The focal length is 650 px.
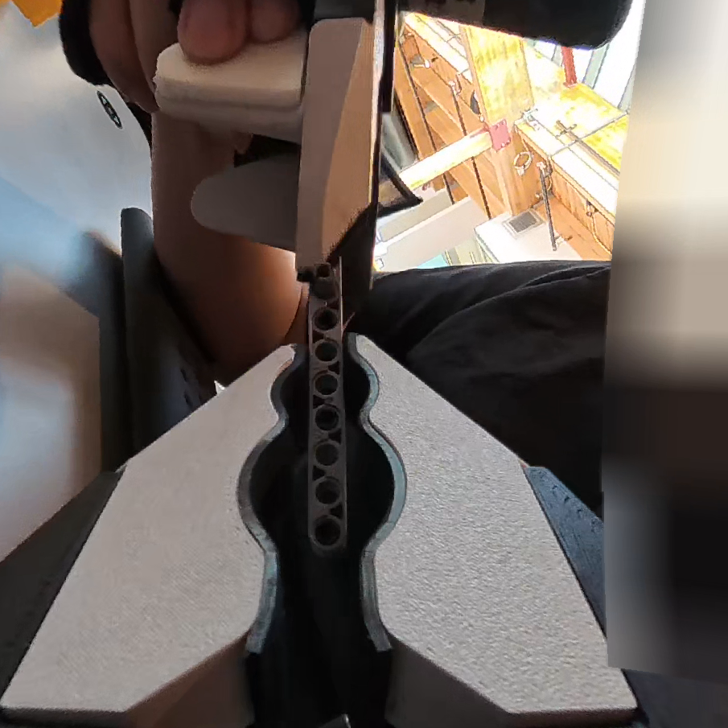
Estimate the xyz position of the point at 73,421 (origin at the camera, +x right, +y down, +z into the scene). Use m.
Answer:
(-0.126, 0.025, 0.271)

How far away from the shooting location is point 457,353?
0.385m

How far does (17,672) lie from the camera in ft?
0.211

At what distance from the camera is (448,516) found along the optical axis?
8.7cm

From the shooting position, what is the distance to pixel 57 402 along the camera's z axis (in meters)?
0.266

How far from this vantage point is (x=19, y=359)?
0.255 m

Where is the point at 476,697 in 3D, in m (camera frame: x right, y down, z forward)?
(0.011, 0.034, 0.064)

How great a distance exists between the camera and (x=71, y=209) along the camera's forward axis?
0.389m

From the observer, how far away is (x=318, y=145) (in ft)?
0.501

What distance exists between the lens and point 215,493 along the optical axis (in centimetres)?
9.0

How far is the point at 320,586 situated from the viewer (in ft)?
1.090
